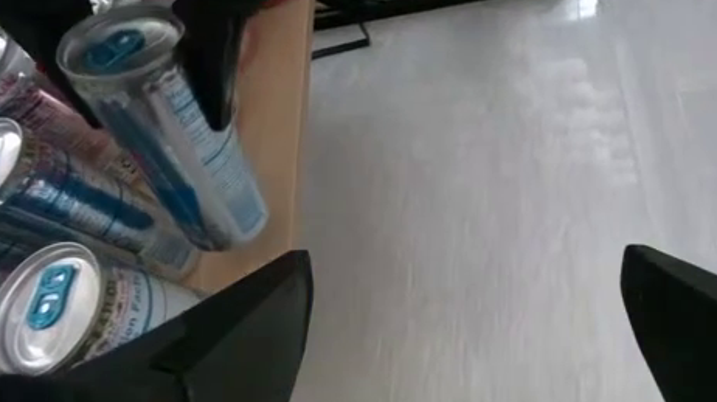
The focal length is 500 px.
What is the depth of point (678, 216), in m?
0.409
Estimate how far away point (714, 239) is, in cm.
39.4
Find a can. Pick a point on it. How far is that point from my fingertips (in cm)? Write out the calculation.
Where the fingertips would meet: pixel (470, 280), depth ≈ 10.9 cm
Can: pixel (118, 61), depth ≈ 20.0 cm
Forward = object depth − fingertip depth = 20.0 − 10.9 = 9.1 cm
Right of the fingertips ≈ -13.2 cm
Down from the fingertips ≈ -7.2 cm
Total distance = √(forward² + right² + down²) = √(9.1² + (-13.2)² + (-7.2)²) = 17.6 cm
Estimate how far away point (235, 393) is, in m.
0.068
